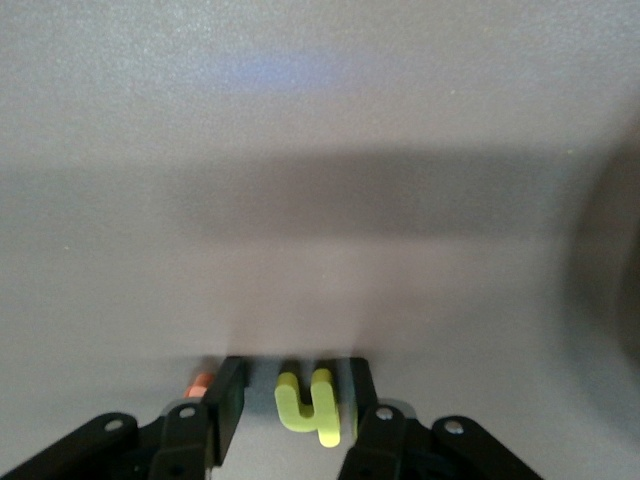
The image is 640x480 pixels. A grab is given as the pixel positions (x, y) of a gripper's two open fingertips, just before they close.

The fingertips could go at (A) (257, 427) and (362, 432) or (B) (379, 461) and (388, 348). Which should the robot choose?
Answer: A

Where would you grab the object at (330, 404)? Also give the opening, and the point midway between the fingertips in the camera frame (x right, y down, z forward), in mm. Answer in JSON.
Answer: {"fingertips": [[254, 406], [366, 401]], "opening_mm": 46, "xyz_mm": [-5, 66, 157]}

